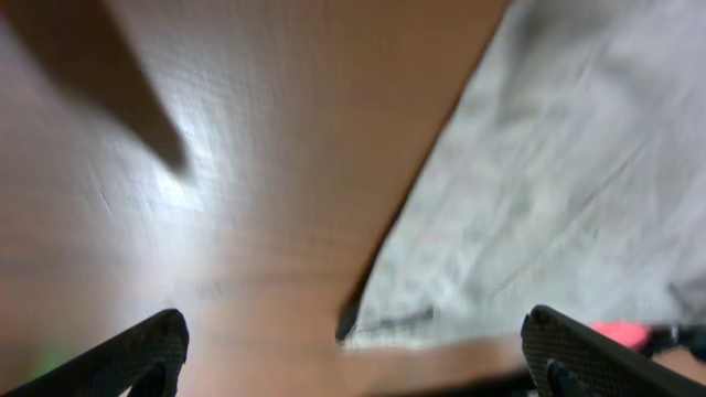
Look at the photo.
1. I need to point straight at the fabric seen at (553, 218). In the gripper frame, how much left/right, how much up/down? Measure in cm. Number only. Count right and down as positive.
(11.1, 2.5)
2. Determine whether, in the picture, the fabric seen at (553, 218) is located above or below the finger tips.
above
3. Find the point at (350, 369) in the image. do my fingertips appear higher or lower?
higher
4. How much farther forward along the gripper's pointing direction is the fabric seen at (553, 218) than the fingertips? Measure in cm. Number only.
10.4
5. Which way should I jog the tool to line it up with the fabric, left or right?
right
